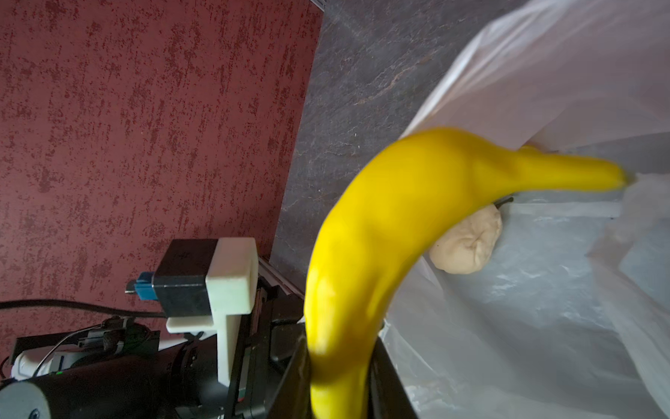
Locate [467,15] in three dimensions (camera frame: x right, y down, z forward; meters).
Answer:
(0.195, -0.267, 0.369)

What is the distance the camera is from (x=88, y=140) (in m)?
0.490

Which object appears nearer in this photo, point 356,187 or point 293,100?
point 356,187

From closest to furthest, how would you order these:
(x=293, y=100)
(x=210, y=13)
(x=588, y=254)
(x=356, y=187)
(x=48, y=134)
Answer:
(x=356, y=187) < (x=588, y=254) < (x=48, y=134) < (x=210, y=13) < (x=293, y=100)

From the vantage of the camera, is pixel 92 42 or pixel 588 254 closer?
pixel 588 254

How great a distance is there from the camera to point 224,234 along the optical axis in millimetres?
687

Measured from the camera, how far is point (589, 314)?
0.235m

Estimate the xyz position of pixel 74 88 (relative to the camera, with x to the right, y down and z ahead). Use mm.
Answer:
(-482, -210, 466)

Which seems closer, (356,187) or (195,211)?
(356,187)

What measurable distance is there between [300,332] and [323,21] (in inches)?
29.09

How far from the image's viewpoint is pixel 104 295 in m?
0.550

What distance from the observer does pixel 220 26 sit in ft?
1.941

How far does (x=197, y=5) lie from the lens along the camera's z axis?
1.827 feet

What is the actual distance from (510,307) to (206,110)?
2.238ft

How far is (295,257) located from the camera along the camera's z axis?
0.617 metres

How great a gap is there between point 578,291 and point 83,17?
2.714ft

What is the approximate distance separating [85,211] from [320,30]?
0.673m

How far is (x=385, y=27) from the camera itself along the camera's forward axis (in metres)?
0.497

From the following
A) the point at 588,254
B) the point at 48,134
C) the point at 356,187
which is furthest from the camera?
the point at 48,134

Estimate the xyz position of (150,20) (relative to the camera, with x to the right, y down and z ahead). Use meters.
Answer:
(-0.377, -0.362, 0.513)

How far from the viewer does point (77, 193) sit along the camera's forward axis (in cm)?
49.5

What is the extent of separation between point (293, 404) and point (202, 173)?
2.157 feet

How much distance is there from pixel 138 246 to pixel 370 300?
2.224ft
